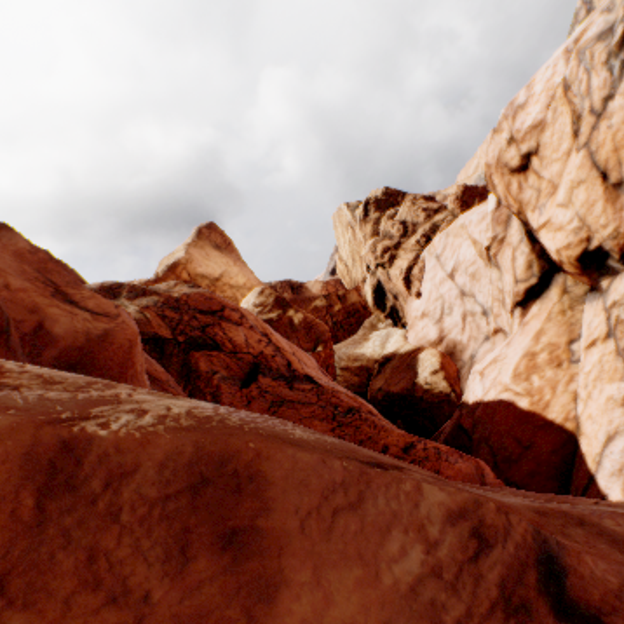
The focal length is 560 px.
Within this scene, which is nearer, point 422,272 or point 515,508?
point 515,508

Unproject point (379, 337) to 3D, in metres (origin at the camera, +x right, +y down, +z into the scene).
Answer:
(6.21, 2.53, 50.21)

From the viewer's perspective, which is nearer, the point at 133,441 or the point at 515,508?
the point at 133,441

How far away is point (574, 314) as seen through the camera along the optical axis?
22338 millimetres

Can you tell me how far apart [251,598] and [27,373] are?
1480mm

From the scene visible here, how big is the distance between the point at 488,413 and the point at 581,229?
8.13 metres

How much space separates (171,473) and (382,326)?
50.3 m

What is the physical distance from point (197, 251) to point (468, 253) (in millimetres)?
28935

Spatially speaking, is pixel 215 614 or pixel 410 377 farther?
pixel 410 377

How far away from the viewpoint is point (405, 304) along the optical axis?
49151 millimetres

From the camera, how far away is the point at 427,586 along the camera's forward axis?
7.10 feet

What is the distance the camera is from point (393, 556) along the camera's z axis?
2.15 m

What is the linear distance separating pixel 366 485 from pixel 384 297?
166 ft

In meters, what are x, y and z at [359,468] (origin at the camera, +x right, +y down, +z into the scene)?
(0.21, 0.66, 2.27)

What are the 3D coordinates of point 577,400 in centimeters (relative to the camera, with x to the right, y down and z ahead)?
(987, 329, 1972)

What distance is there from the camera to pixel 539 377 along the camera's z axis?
21.7 m

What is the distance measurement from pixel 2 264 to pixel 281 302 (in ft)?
117

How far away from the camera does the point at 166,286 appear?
25.5m

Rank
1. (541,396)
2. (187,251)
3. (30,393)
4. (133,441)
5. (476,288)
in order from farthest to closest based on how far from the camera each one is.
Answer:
(187,251) → (476,288) → (541,396) → (30,393) → (133,441)

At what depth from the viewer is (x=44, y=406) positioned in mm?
2235

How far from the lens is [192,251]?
191 feet

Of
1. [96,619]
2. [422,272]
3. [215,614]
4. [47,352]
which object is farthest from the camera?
[422,272]

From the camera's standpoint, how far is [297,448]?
2251mm
